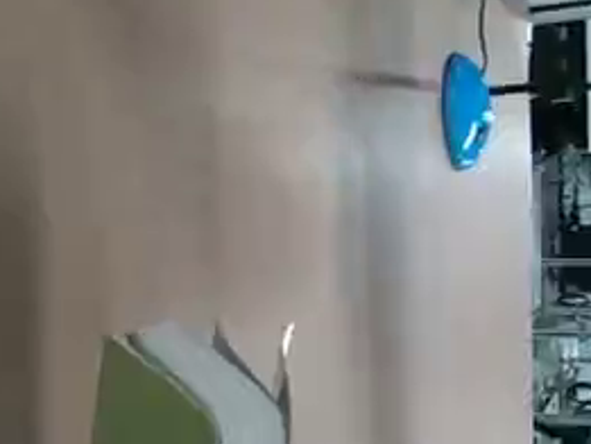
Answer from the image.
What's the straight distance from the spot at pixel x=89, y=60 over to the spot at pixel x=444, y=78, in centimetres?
Approximately 65.6 cm
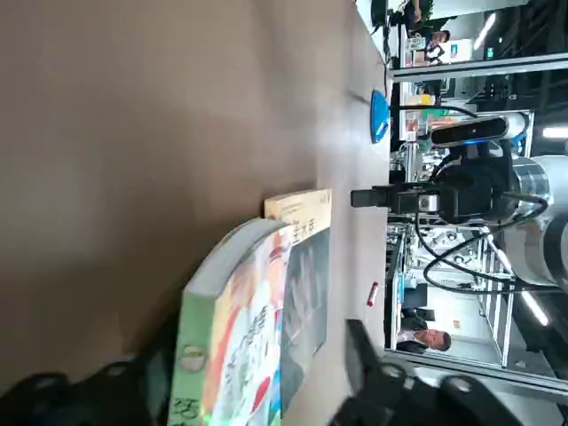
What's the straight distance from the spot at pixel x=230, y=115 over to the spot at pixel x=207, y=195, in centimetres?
Approximately 6.3 cm
